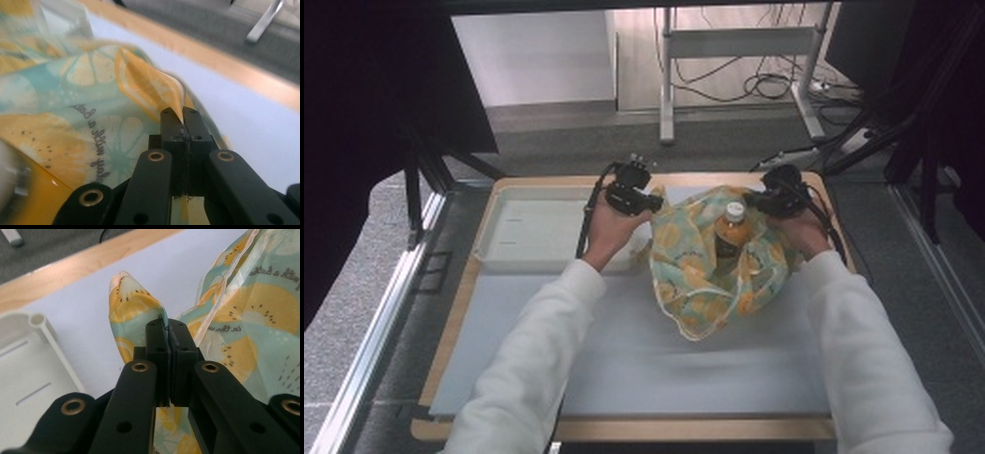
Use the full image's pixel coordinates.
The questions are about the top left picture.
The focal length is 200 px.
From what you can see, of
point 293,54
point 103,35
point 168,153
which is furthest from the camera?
point 293,54

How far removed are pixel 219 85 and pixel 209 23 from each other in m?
1.245

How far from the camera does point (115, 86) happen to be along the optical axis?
0.206 meters

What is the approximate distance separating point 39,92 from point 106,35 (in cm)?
15.8

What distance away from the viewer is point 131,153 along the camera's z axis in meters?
0.182

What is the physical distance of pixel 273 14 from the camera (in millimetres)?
1313

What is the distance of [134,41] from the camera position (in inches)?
12.32

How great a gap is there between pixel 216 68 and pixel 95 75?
18.7cm

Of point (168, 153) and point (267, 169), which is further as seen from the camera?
point (267, 169)

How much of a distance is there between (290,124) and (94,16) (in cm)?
33.6

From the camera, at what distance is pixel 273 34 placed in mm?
1270

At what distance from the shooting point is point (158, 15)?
55.09 inches

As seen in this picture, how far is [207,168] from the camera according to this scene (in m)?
0.071

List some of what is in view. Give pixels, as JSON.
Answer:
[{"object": "cloth", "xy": [150, 84]}]

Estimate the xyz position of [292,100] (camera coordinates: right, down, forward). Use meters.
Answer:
(0.198, -0.016, 0.269)

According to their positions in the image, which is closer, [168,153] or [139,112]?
[168,153]

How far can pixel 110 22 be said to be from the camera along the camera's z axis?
0.338 metres

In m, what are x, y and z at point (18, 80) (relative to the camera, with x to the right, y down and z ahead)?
(-0.131, -0.032, 0.209)
